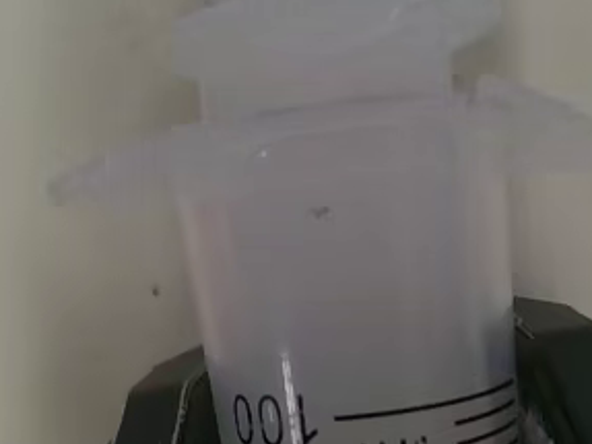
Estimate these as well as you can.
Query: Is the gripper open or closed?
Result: The gripper's dark jaws are apart, one on either side of the object between them.
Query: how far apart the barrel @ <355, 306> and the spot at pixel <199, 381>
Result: Around 20 millimetres.
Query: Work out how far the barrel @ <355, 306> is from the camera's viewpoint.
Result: Its depth is about 75 millimetres.
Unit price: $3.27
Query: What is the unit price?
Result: The unit price is $3.27.
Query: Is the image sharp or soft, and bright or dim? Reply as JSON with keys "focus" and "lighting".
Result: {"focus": "soft", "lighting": "dim"}
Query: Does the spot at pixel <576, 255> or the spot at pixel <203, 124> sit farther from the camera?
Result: the spot at pixel <576, 255>
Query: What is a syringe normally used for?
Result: It is normally used to draw up, measure and dispense liquids.
